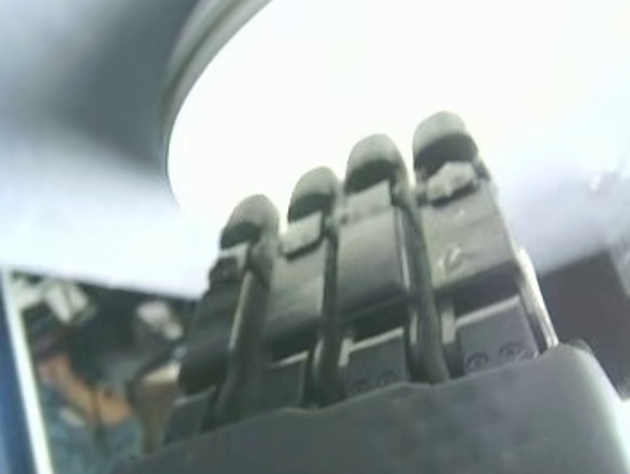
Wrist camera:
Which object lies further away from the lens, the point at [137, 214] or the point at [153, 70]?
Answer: The point at [137, 214].
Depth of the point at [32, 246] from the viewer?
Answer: 0.303 m.
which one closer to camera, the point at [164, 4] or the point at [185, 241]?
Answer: The point at [164, 4].
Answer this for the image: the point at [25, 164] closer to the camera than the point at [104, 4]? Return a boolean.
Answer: False
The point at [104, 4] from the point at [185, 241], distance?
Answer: 0.201 m.
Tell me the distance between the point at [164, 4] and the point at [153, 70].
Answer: 0.030 m.
